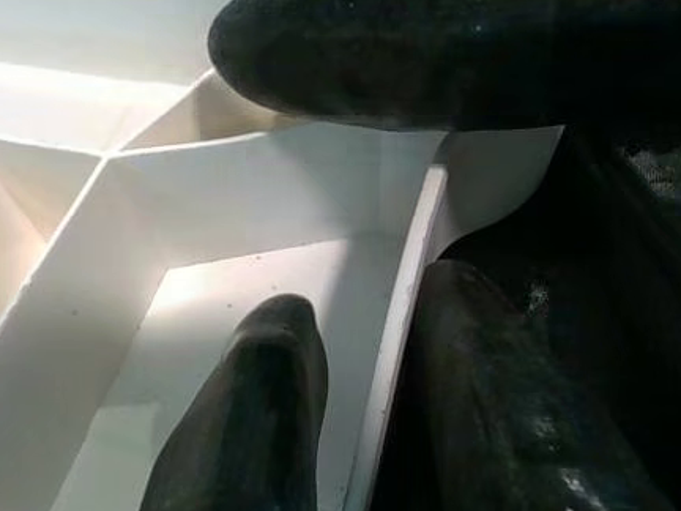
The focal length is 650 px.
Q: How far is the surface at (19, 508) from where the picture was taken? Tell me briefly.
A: Around 9.7 cm.
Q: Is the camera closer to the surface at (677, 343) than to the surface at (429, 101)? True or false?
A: false
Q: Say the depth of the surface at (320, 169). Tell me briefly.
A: Maybe 10.7 cm.
